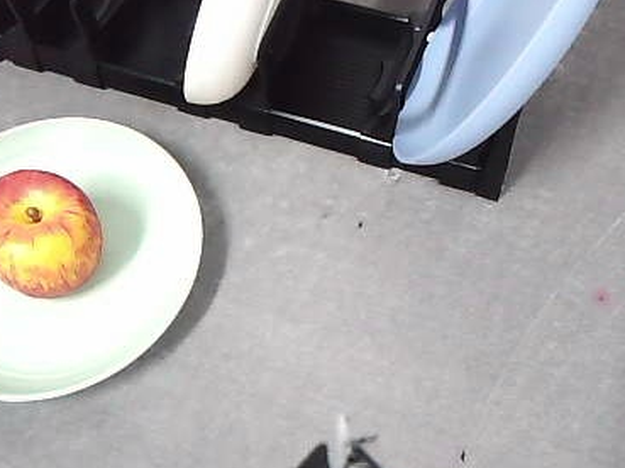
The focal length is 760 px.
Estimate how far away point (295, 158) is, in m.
0.53
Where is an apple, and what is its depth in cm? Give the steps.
Pixel: (39, 241)
Edges: (38, 170), (38, 295)
Size in pixels = 295 - 170 = 125 px
Physical size ≈ 7.4 cm
Depth = focal length * physical size / size in pixels = 760 * 7.4 / 125 = 45.0 cm
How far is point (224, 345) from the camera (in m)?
0.48
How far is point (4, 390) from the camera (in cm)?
45.0
